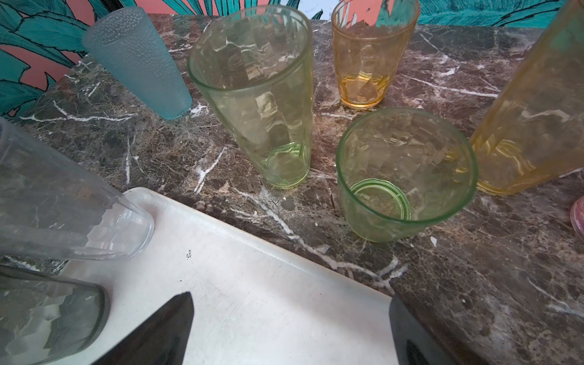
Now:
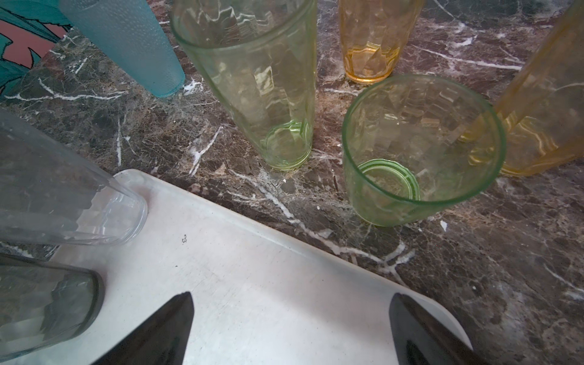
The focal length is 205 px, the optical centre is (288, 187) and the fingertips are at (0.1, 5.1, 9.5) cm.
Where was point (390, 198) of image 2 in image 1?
[379, 217]
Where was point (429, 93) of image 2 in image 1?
[414, 122]
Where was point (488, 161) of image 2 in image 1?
[467, 182]
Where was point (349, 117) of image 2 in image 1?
[342, 142]
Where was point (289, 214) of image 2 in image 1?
[288, 230]
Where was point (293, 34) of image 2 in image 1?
[292, 75]
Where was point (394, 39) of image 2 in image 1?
[384, 69]
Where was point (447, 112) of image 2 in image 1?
[431, 135]
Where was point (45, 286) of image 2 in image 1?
[54, 299]
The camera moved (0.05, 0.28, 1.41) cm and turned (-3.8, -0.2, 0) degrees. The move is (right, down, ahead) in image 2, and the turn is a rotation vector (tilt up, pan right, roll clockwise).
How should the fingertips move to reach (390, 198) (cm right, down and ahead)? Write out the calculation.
Match in image 1: (379, 217)
Lens distortion: small
With the camera's turn undone = (379, 217) rotated by (3.8, 0.2, 0) degrees = (379, 203)
Parallax in x = 379 - 390 = -11 px
Pixels from centre = 379 - 288 = 91 px
Depth = (focal length * move right - pixels from centre * move ahead) / parallax = (205 * 0.05 - 91 * 1.41) / (-11) = (10.25 - 128.31) / (-11) = -118.06 / (-11) = 10.7 cm
Right of the camera = (x - centre x) * depth / focal length = (390 - 288) * 10.7 / 205 = 5.3 cm
Down from the camera = (y - centre y) * depth / focal length = (198 - 187) * 10.7 / 205 = 0.6 cm
From the fingertips = (right, down, depth) - fingertips = (5.3, 0.6, 10.7) - (0.1, 5.1, 9.5) = (5.2, -4.5, 1.2) cm
Between the fingers? no
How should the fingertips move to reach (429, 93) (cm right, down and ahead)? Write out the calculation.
Match in image 1: (414, 122)
Lens distortion: small, but non-square pixels can throw off triangulation
Estimated depth ~ 13.3 cm
Right of the camera ~ 9.2 cm
Down from the camera ~ -5.7 cm
From the fingertips = (right, down, depth) - fingertips = (9.2, -5.7, 13.3) - (0.1, 5.1, 9.5) = (9.1, -10.8, 3.8) cm
Between the fingers? no
